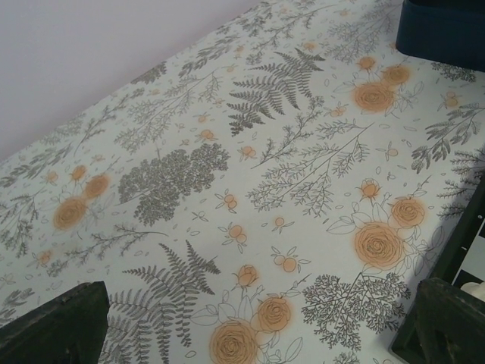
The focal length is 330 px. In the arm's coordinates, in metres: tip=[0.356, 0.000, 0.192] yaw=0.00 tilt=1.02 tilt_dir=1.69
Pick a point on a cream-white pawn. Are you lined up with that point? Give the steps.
Cream-white pawn: pixel (480, 287)
Spot straight below the gripper: (309, 356)
Offset right in the picture ~ 0.120 m
Offset up in the picture ~ 0.036 m
Picture right, in the arm's axes = (cos(yaw), sin(yaw)) = (cos(0.00), sin(0.00)) = (1.000, 0.000)
Picture up, in the arm's axes = (-sin(yaw), cos(yaw)) = (0.000, 1.000)
Move = offset right * picture right + offset up * picture up = 0.120 * (1.000, 0.000) + 0.036 * (0.000, 1.000) = (0.120, 0.036) m
Goal = tip + move = (0.356, 0.000) + (0.120, 0.036) = (0.476, 0.036) m
Length of the move = sqrt(0.120**2 + 0.036**2) = 0.125 m
Lined up (within 0.02 m)? 0.125 >= 0.02, so no
